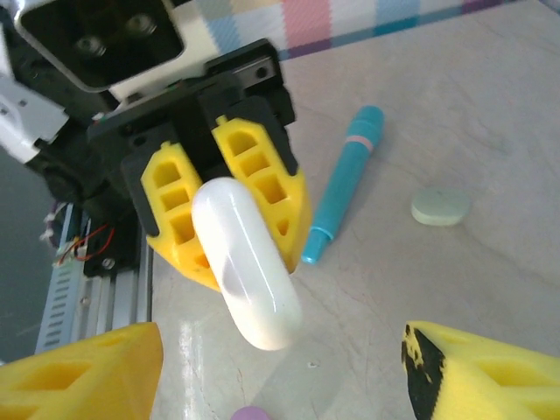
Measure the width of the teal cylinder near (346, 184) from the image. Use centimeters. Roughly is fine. 3 cm
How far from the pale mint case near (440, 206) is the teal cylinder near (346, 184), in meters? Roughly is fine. 0.11 m
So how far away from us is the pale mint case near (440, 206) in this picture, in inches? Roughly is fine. 15 in
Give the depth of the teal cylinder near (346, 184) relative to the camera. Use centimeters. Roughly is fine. 41 cm
